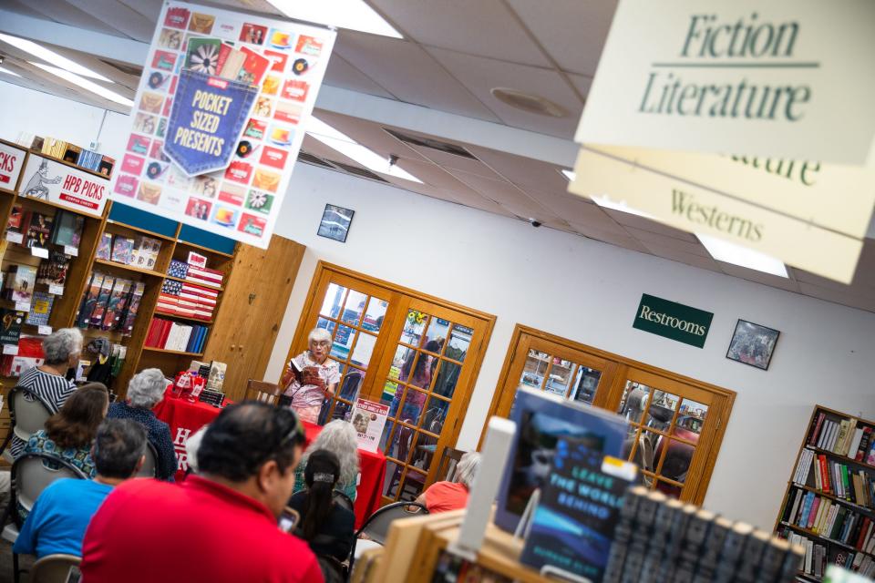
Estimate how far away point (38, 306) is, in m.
6.277
